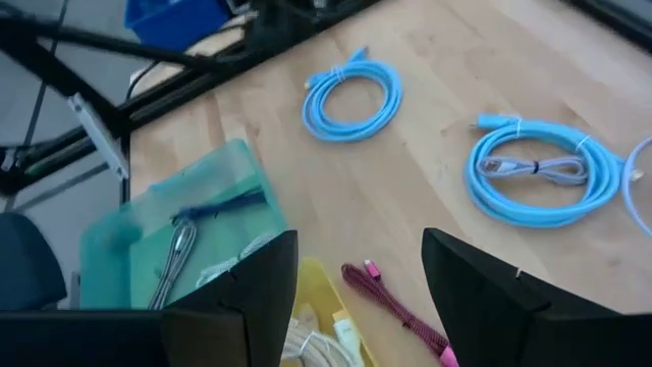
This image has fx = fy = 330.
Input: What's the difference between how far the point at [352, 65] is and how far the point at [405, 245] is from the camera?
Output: 14.3 cm
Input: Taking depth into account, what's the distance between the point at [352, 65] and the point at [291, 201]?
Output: 23.5 cm
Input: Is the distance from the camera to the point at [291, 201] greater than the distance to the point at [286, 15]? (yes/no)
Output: No
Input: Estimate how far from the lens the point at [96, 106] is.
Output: 56.4 cm
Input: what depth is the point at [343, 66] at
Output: 51.4 cm
